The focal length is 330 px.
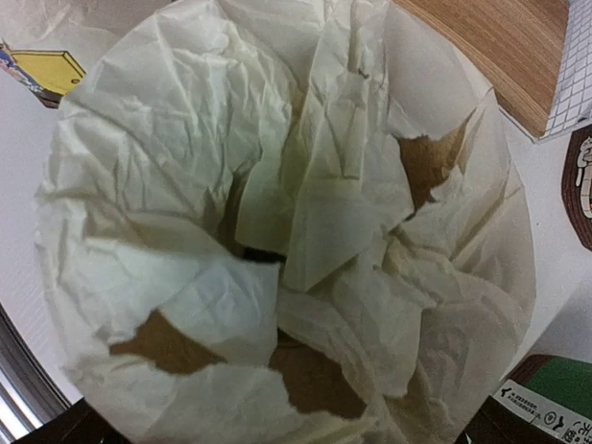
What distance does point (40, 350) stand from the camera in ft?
0.507

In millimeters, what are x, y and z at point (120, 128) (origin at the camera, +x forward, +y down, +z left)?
(54, -18, 33)

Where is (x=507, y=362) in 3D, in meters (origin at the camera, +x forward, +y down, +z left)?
(0.056, 0.029, -0.045)

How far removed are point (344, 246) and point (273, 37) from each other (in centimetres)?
4.4

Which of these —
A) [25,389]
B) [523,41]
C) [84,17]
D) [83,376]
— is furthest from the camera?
[523,41]

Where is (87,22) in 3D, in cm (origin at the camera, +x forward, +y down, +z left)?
(10.2, -8.5, 8.7)

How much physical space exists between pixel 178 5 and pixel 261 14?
2.0 centimetres

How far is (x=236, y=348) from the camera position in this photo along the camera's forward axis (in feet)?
0.163

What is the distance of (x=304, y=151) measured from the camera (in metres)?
0.059

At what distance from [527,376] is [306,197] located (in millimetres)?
216

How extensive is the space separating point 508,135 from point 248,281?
0.216 metres

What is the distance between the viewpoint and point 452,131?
0.061 metres

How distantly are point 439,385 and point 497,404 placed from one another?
0.031 m

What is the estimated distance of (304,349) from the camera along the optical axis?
0.055m

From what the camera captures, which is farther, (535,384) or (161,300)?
(535,384)

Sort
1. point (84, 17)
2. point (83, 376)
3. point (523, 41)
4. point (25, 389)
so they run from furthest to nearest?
1. point (523, 41)
2. point (25, 389)
3. point (84, 17)
4. point (83, 376)

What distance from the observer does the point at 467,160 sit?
0.060 m

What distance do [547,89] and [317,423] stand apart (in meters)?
0.262

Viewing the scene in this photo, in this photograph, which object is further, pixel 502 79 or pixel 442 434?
pixel 502 79

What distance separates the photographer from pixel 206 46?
58 mm

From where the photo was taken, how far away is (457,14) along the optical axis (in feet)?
0.582

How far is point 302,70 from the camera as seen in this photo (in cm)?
6.1

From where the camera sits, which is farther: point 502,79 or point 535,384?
point 502,79
